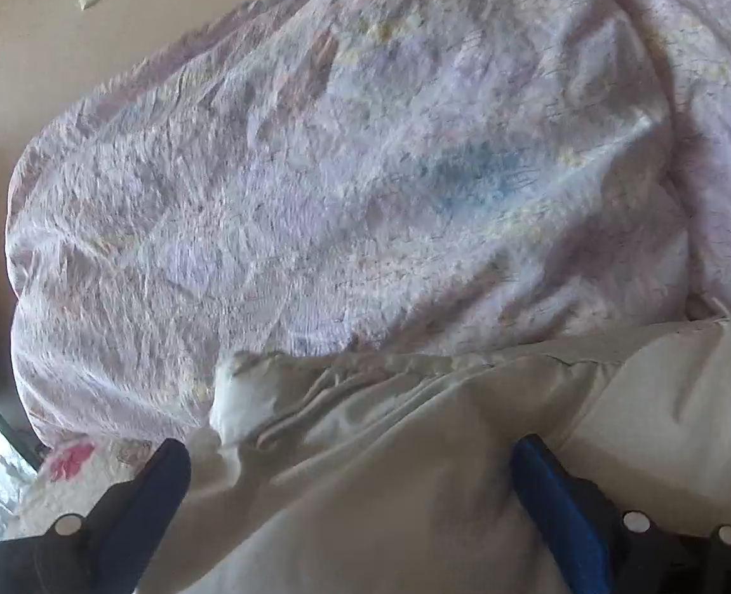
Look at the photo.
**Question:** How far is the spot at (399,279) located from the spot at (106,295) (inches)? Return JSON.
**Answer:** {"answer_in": 8.9}

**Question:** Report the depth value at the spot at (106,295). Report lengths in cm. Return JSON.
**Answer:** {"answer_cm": 25.7}

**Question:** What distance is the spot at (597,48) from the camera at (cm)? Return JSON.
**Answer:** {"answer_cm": 16.0}

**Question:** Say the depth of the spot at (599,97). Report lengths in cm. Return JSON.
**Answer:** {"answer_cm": 16.6}

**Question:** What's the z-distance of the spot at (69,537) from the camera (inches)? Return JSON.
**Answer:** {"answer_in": 2.0}

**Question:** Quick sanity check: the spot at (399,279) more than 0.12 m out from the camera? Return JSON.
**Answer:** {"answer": true}

